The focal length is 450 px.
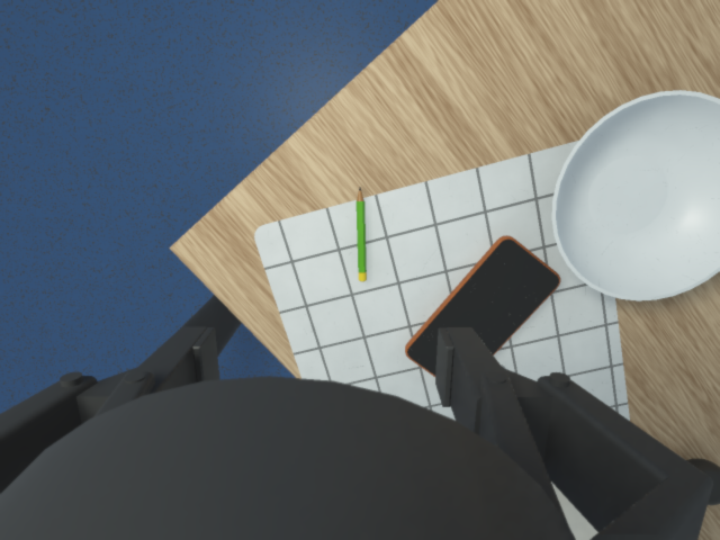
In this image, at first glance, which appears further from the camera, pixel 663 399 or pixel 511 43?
pixel 663 399

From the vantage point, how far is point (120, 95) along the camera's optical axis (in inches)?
45.62

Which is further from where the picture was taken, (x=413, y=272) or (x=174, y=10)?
(x=174, y=10)

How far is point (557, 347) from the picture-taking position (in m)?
0.434

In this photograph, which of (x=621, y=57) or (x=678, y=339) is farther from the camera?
(x=678, y=339)

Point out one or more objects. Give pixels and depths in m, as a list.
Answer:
- pencil [361,237]: 0.401 m
- bowl [644,198]: 0.389 m
- phone [488,300]: 0.414 m

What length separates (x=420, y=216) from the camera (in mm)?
401

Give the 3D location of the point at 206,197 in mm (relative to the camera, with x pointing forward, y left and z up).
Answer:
(1228, 422, 199)

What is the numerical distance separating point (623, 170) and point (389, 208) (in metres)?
0.202

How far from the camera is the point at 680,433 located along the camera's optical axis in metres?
0.458

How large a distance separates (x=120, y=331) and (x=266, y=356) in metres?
0.441

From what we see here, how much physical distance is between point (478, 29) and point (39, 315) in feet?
4.835

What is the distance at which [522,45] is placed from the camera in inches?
14.23

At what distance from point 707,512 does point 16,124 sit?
160.3cm

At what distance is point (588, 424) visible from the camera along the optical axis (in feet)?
0.305

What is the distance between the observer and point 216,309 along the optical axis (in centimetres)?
91.3

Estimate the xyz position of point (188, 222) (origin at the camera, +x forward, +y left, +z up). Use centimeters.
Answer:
(124.8, 47.9, 13.4)

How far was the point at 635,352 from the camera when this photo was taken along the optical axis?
434 mm
